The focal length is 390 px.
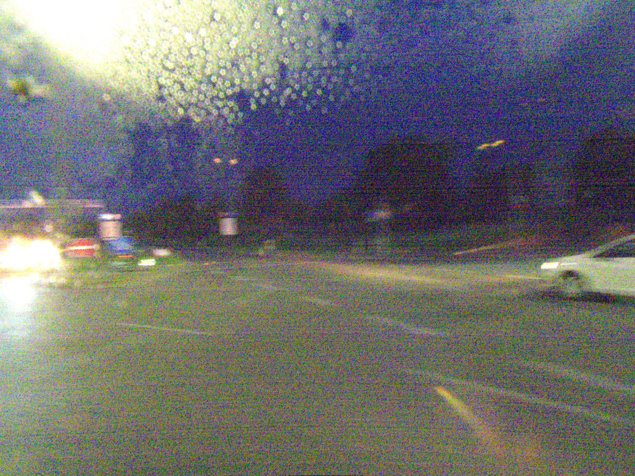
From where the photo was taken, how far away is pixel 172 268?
18.4 metres

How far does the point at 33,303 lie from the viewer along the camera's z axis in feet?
30.4

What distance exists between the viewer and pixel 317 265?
19.7 meters

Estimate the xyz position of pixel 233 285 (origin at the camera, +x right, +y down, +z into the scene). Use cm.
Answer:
(-261, 142, 1212)

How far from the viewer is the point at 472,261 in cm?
1973

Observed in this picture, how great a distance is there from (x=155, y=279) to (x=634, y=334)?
13328 millimetres

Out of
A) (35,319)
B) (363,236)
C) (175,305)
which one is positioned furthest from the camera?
(363,236)

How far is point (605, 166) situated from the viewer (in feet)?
146

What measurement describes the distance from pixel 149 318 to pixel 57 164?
10.5 m

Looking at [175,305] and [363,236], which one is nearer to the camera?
[175,305]

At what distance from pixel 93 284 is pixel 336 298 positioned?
8.07m

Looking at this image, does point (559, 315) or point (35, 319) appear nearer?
point (559, 315)

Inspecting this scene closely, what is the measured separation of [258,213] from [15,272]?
30.1 m

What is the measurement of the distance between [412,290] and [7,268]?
2182cm

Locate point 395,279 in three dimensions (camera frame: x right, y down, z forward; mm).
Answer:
(2580, 1323, 12791)

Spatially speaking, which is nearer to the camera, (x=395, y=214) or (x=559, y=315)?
(x=559, y=315)

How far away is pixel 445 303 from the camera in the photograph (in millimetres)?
8275

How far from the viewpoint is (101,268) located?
1930 centimetres

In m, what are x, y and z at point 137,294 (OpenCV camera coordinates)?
(-4.86, 1.47, 10.48)

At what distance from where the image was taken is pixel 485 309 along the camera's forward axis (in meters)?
7.58

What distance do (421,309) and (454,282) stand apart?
4723mm

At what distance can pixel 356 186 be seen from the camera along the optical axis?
41.5 metres

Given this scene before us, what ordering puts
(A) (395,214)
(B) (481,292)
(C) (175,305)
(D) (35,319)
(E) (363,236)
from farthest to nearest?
(A) (395,214), (E) (363,236), (B) (481,292), (C) (175,305), (D) (35,319)
